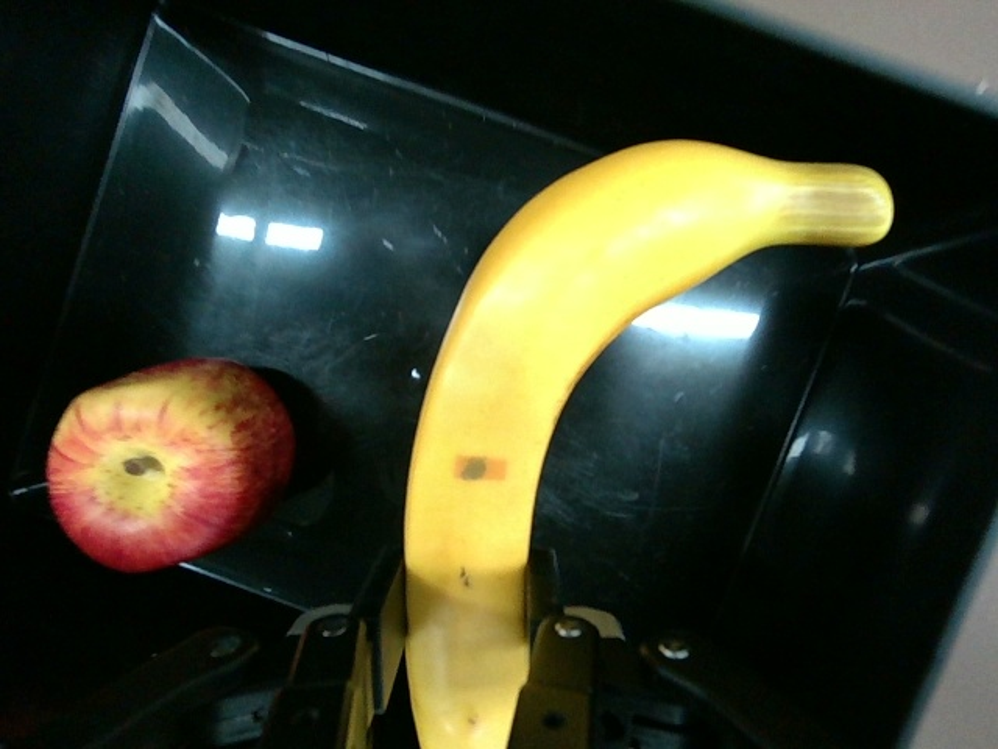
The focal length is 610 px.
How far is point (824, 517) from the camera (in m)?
0.209
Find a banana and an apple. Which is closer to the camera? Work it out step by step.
Banana: pixel (649, 219), depth ~ 12.8 cm
Apple: pixel (172, 456), depth ~ 18.1 cm
Compare the depths: 12.8 < 18.1
Closer: banana
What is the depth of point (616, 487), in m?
0.245
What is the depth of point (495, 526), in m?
0.138
